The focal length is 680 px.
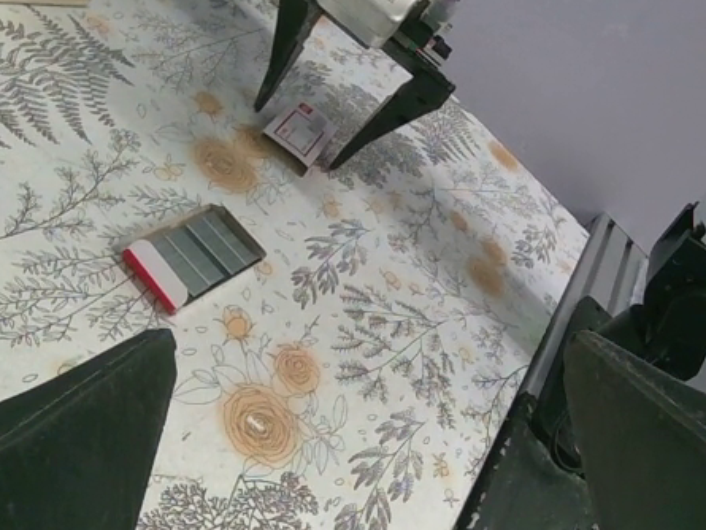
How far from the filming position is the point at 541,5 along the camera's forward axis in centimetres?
70.9

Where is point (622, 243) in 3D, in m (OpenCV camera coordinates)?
(0.302, -0.024, 0.751)

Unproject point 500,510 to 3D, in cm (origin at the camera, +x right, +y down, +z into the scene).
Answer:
(8.2, 13.6, 37.6)

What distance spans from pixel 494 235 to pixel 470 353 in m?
0.157

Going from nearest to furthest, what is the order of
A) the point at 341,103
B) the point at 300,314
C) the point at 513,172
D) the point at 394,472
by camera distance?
1. the point at 394,472
2. the point at 300,314
3. the point at 341,103
4. the point at 513,172

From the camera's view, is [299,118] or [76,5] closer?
[76,5]

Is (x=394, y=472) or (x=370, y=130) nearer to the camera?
(x=394, y=472)

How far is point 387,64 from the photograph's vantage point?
0.665 metres

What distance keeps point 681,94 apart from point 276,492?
0.605 metres

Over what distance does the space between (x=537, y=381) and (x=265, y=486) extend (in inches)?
9.63

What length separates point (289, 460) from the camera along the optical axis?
1.036 feet

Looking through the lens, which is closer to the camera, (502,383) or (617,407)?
(617,407)

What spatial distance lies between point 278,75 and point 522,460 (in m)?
0.287

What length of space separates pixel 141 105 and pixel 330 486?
0.803 ft

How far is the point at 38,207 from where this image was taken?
1.051ft

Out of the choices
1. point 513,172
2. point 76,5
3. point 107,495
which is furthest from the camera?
point 513,172

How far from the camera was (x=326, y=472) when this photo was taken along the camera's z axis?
1.064ft

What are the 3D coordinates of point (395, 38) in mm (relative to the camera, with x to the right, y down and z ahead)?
(24, -124, 372)

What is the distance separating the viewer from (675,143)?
711 mm

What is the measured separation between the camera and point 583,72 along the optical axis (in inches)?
28.33

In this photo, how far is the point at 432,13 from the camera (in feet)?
1.284

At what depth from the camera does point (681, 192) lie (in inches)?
28.82

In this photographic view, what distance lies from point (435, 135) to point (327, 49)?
125mm
